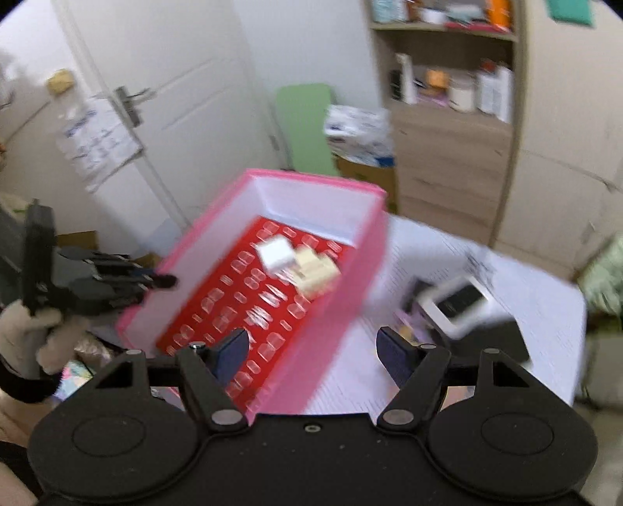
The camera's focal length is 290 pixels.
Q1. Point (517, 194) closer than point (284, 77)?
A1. yes

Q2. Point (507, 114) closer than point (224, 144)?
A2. yes

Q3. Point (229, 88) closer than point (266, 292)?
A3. no

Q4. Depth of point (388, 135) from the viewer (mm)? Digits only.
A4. 1155

